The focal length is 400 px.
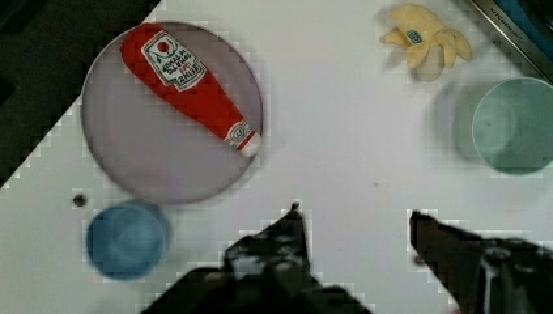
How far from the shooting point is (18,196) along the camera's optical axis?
0.58m

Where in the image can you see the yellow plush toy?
(426,42)

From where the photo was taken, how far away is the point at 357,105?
60.2 centimetres

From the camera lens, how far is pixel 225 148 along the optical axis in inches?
23.08

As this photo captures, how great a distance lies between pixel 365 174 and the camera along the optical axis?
1.958 ft

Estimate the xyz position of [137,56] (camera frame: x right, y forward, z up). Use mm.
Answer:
(-179, 525, 130)

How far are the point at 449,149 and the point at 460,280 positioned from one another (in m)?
0.51

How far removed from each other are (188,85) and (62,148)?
0.22 metres

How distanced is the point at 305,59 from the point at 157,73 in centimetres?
21.2

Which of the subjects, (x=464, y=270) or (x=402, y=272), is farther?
(x=402, y=272)

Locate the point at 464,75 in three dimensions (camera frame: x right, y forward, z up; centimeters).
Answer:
(28.3, 60.4, 12.3)

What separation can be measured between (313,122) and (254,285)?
502 millimetres

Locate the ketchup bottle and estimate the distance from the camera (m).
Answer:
[195,89], 0.531 m

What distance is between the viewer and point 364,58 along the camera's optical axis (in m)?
0.60

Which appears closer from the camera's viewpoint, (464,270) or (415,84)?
(464,270)

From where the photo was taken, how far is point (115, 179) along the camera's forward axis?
574 millimetres

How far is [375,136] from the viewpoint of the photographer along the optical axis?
0.60 metres

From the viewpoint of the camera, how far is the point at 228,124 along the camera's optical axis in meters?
0.54
